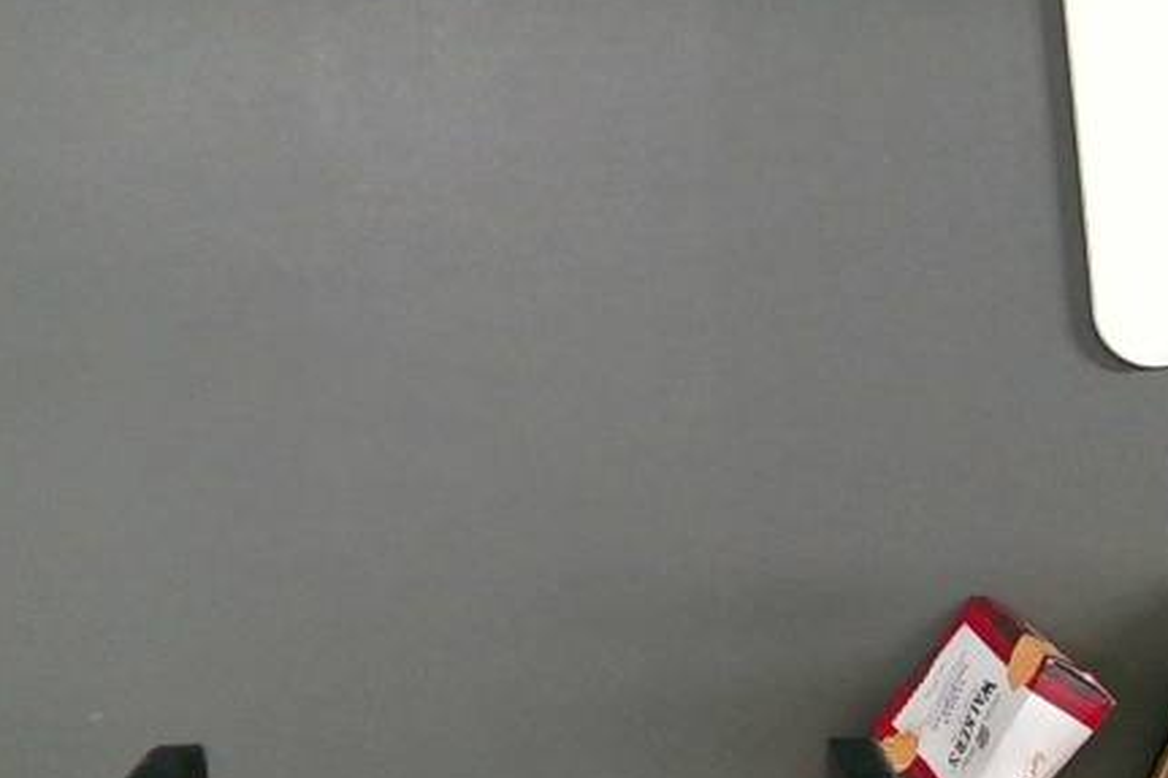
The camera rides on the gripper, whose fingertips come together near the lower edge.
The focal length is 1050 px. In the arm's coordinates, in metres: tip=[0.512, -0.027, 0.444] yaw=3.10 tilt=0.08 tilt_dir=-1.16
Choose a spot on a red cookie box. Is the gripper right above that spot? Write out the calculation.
Red cookie box: at (990, 738)
Going straight down, the gripper lands at: (588, 433)
Offset right in the picture ≈ 0.202 m
Offset up in the picture ≈ -0.144 m
Picture right, in the arm's axes = (cos(yaw), sin(yaw)) = (cos(3.10), sin(3.10)) = (-0.999, 0.042)
Picture up, in the arm's axes = (-sin(yaw), cos(yaw)) = (-0.042, -0.999)
Move = offset right × picture right + offset up × picture up = 0.202 × (-0.999, 0.042) + (-0.144) × (-0.042, -0.999) = (-0.196, 0.152) m
Target = tip + move = (0.512, -0.027) + (-0.196, 0.152) = (0.316, 0.125) m
Length of the move = √((-0.196)² + 0.152²) = 0.248 m
Lined up (within 0.02 m)? 0.248 ≥ 0.02, so no
